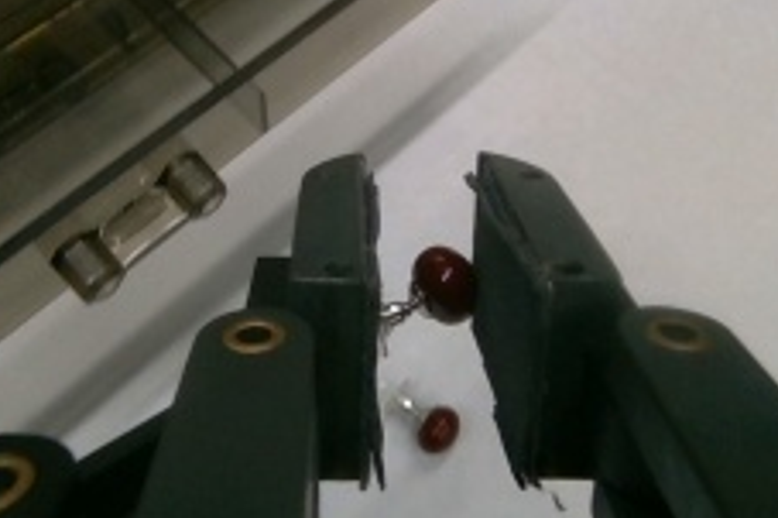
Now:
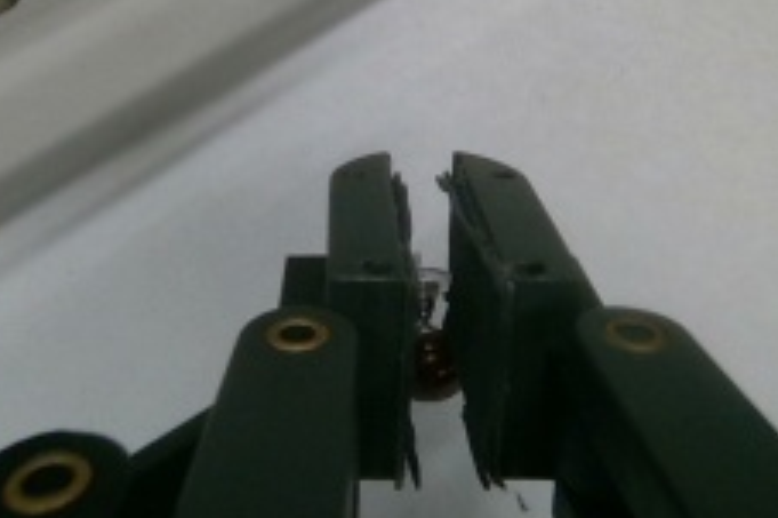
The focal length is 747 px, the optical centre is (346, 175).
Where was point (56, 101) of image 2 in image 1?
[123, 301]
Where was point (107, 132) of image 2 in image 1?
[166, 322]
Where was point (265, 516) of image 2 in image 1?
on the gripper
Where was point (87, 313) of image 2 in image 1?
hidden
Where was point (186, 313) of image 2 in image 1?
hidden
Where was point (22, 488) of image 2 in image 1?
on the gripper
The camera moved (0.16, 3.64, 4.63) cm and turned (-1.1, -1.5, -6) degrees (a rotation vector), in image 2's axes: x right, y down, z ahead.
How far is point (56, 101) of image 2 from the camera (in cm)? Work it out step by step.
Match in image 1: (123, 301)
Lens distortion: small
Corrected for the turn = (123, 301) rotated by (1.1, 1.5, 6) degrees = (134, 263)
Parallax in y = 263 - 101 = 162 px
Pixels from centre = 263 - 175 = 88 px
Depth = (focal length * move down - pixels from centre * move ahead) / parallax = (747 * 3.64 - 88 * 4.63) / 162 = (2719.08 - 407.44) / 162 = 2311.64 / 162 = 14.3 cm
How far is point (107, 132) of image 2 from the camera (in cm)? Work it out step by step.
Match in image 1: (166, 322)
Lens distortion: small
Corrected for the turn = (166, 322) rotated by (1.1, 1.5, 6) degrees = (174, 288)
Parallax in y = 288 - 132 = 156 px
Pixels from centre = 288 - 175 = 113 px
Depth = (focal length * move down - pixels from centre * move ahead) / parallax = (747 * 3.64 - 113 * 4.63) / 156 = (2719.08 - 523.19) / 156 = 2195.89 / 156 = 14.1 cm
